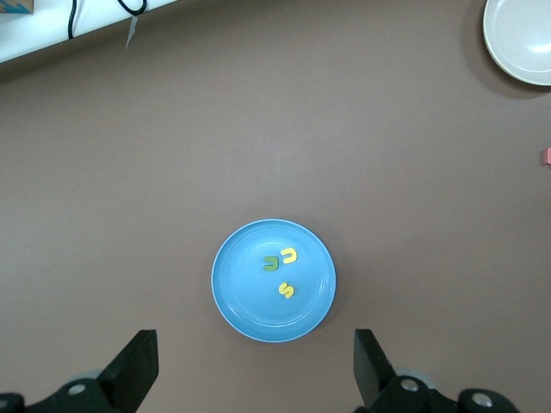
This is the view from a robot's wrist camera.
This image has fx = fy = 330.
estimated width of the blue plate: 19.7 centimeters
